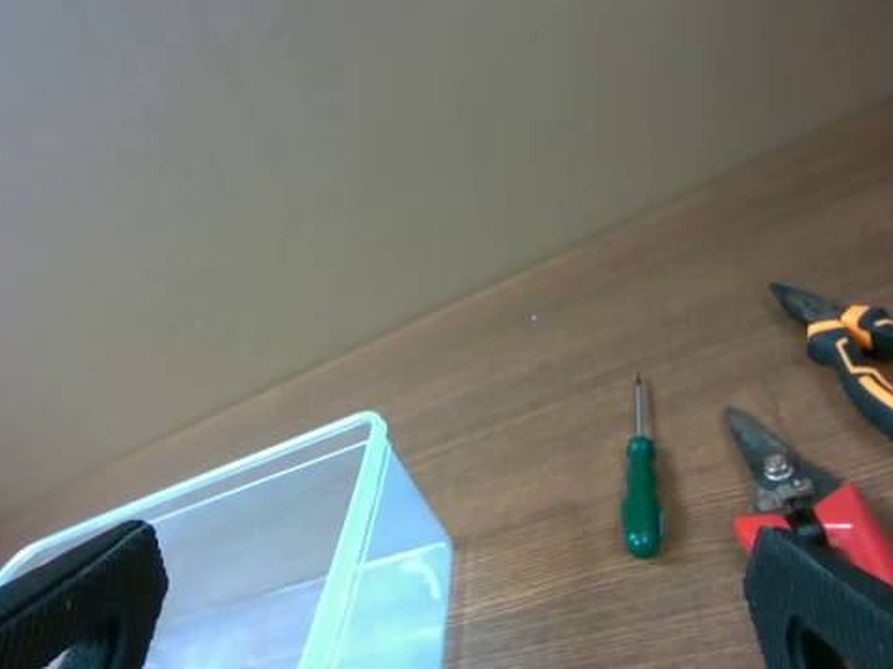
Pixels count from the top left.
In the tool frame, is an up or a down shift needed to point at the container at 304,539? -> Down
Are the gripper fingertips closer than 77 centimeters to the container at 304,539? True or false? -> True
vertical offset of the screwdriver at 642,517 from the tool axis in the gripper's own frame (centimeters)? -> Down 12.7 centimeters
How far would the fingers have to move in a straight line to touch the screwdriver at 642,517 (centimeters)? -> 21.6 centimeters
